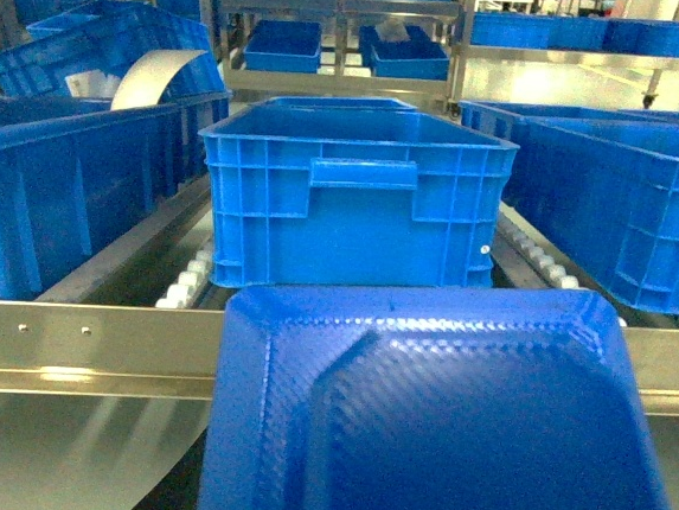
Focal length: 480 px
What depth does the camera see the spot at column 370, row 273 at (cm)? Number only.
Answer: 52.5
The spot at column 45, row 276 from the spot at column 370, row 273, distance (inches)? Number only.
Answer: 13.1
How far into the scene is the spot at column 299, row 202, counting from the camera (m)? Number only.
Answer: 0.487
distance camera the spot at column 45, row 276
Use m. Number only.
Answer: 0.485
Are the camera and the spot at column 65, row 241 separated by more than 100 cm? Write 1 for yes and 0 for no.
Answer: 0
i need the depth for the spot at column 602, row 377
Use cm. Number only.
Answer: 6.9
